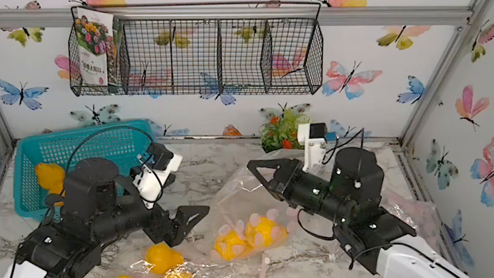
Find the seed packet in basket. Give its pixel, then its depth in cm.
(93, 39), 90.8 cm
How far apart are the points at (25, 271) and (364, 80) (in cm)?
99.3
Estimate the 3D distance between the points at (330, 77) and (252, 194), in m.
0.53
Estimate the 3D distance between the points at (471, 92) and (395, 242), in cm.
64.8
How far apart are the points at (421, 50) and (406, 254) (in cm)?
70.6
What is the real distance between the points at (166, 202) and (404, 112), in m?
0.72
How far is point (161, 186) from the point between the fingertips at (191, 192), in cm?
5.3
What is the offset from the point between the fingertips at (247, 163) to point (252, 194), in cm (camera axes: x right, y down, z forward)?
1.2, 5.6, 1.9
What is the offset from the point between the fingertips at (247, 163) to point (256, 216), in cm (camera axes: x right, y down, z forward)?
2.7, 10.0, 5.8
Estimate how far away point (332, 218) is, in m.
0.66
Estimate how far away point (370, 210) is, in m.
0.62
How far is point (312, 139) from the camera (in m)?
0.70
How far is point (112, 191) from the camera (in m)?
0.55
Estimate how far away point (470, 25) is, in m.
0.95
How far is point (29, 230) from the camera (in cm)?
104.3
